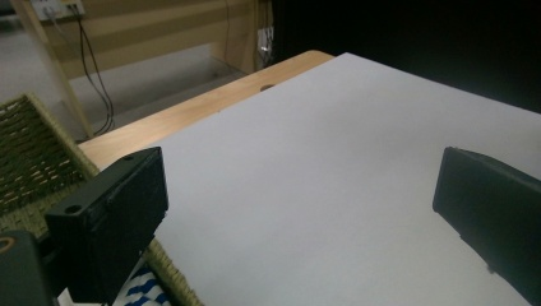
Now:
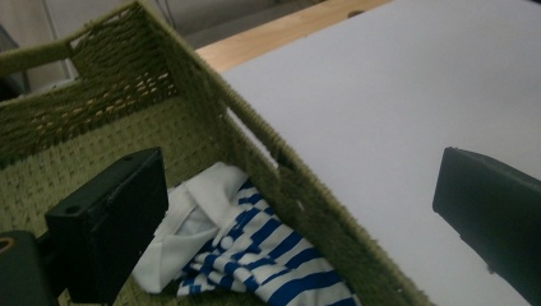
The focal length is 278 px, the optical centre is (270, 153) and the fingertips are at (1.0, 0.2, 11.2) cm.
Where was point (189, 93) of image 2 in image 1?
[89, 178]
